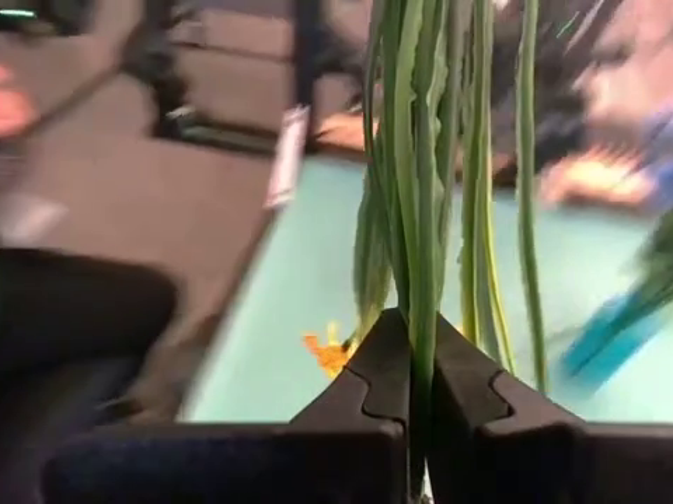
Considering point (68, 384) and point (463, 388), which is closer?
point (463, 388)

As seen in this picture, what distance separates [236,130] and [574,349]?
62.9 cm

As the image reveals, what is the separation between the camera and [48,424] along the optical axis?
729 millimetres

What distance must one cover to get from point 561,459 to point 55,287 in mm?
889

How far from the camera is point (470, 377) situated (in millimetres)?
70

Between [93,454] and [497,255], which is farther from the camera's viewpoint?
[497,255]

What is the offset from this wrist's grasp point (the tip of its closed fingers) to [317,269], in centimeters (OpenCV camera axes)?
(-4.3, 0.4, 50.2)

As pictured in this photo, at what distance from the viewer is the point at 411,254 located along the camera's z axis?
0.323ft

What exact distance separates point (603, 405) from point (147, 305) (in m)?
0.709

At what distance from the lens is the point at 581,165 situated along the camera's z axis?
75.8cm

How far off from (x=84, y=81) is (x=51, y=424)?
81.06 inches

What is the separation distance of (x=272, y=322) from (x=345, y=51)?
38.2 centimetres

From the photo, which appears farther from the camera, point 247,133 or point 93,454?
point 247,133

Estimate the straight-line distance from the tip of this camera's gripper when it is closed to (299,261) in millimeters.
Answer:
516

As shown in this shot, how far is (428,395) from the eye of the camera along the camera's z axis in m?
0.081

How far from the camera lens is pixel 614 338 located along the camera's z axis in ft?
1.513

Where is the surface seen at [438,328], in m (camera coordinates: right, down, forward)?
(0.021, 0.015, 0.091)

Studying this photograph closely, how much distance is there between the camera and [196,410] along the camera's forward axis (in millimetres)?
470

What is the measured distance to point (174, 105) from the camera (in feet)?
2.530

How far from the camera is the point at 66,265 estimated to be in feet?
2.675

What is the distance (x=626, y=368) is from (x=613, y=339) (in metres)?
0.090

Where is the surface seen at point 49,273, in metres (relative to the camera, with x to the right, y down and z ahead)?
(-0.480, 0.037, 0.796)

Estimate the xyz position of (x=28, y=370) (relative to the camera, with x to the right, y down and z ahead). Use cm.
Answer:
(-50.9, 19.7, 78.6)

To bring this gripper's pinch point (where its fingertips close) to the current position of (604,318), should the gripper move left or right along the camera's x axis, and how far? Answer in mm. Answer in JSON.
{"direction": "right", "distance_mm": 269}

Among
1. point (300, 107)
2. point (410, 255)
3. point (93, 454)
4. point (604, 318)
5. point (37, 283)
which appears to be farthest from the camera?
point (37, 283)

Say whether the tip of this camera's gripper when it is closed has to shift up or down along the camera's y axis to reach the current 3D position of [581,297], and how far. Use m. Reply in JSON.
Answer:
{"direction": "down", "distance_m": 0.043}

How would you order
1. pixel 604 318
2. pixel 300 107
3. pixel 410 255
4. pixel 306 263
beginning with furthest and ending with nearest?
pixel 300 107 > pixel 306 263 > pixel 604 318 > pixel 410 255
